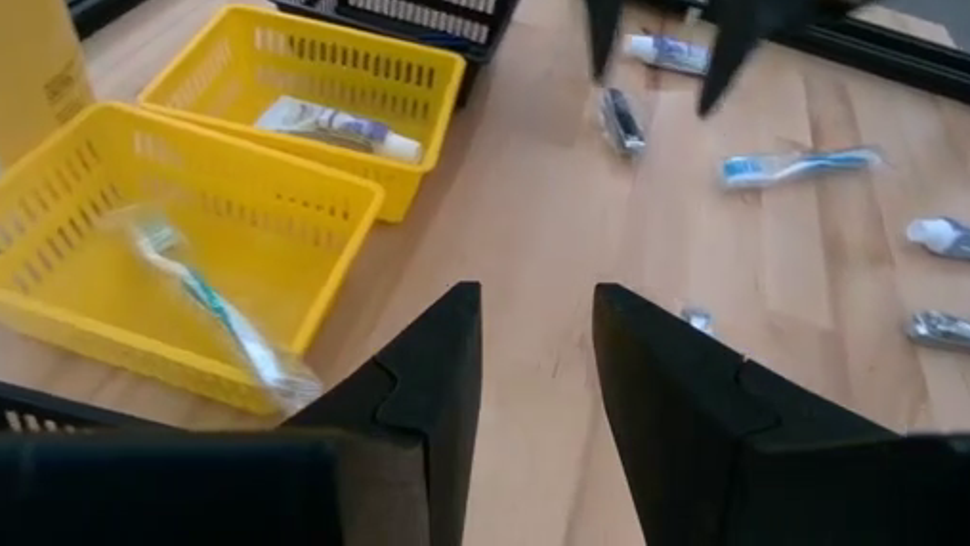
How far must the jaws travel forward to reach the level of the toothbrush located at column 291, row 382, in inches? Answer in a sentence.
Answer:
Along the tool axis, the toothbrush located at column 291, row 382 sits beyond the tool tip by 3.2 inches.
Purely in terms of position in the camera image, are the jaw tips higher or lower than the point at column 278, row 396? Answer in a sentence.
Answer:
In the camera image, the jaw tips appear higher than the point at column 278, row 396.
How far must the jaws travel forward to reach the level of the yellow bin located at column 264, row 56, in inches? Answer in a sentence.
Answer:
Along the tool axis, the yellow bin located at column 264, row 56 sits beyond the tool tip by 12.4 inches.
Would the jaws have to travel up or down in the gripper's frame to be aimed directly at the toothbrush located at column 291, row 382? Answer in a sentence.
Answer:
To aim directly at the toothbrush located at column 291, row 382, the end effector must shift, in its own frame, down.
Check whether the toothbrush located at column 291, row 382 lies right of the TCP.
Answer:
No.
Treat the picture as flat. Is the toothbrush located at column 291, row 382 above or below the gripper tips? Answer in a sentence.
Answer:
In the picture, the toothbrush located at column 291, row 382 is below the gripper tips.
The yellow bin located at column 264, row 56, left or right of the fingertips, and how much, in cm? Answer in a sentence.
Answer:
The off-center distance of the yellow bin located at column 264, row 56 from the gripper centerline is 15.4 centimetres left.
